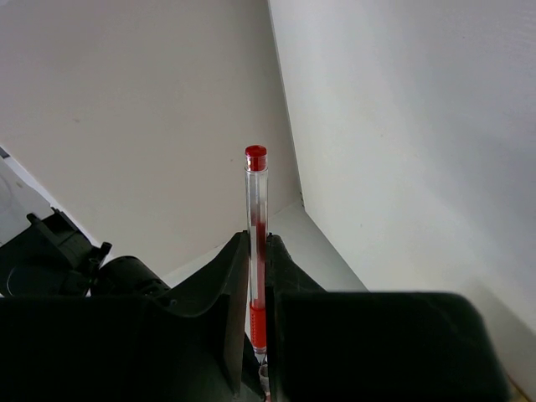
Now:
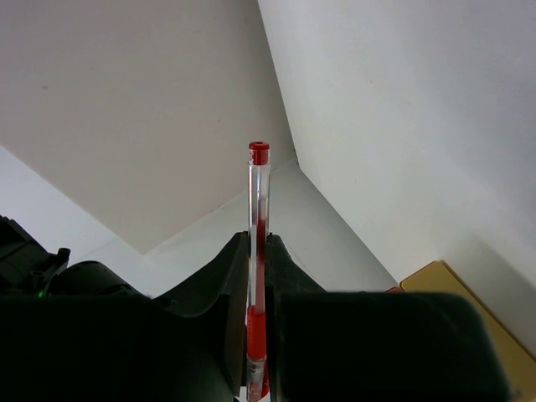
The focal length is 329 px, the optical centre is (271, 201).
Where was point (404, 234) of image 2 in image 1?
[408, 279]
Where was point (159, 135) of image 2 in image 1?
[175, 170]
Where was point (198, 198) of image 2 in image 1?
[205, 232]
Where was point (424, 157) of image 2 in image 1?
[429, 206]
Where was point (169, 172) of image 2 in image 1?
[180, 205]
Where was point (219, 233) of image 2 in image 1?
hidden
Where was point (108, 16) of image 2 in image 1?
[142, 62]
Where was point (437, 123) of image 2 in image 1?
[442, 175]
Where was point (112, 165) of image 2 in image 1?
[127, 195]
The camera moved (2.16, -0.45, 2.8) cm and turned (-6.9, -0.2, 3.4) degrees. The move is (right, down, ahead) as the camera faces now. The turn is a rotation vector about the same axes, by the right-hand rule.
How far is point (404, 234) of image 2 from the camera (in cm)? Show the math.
Match in image 1: (408, 279)
Lens distortion: small
With the camera's turn undone = (408, 279) rotated by (6.9, 0.2, -3.4) degrees = (410, 230)
Disparity in x = 410 - 404 = 6 px, too small to triangulate
Depth by eye ≈ 54.7 cm
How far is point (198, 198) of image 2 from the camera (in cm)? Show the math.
Match in image 1: (205, 232)
Lens distortion: small
With the camera's turn undone = (205, 232) rotated by (6.9, 0.2, -3.4) degrees = (207, 196)
Disparity in x = 207 - 198 = 9 px, too small to triangulate
Depth by eye ≈ 97.1 cm
